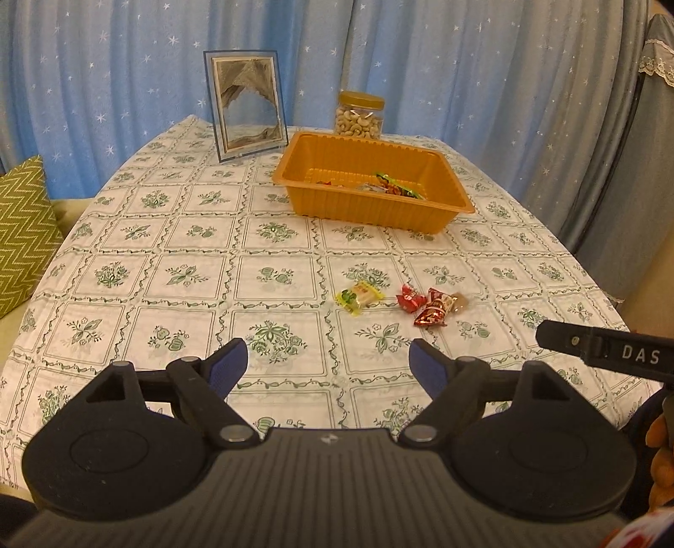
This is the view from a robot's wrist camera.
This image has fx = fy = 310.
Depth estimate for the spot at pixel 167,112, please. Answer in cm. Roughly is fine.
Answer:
The spot at pixel 167,112 sits about 76cm away.
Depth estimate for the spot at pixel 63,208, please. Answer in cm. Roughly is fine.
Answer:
The spot at pixel 63,208 sits about 72cm away.
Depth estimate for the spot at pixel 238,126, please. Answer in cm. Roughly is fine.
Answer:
The spot at pixel 238,126 sits about 54cm away.
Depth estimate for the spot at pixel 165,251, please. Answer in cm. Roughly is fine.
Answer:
The spot at pixel 165,251 sits about 35cm away.
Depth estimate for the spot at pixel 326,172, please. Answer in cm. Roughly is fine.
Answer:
The spot at pixel 326,172 sits about 56cm away.
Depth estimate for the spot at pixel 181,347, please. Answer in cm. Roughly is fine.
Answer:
The spot at pixel 181,347 sits about 26cm away.
